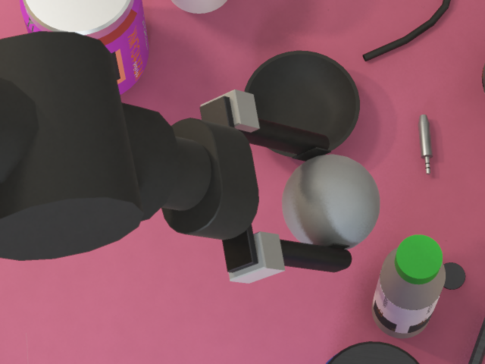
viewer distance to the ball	98 centimeters
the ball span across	7 centimeters
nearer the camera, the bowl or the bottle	The bottle
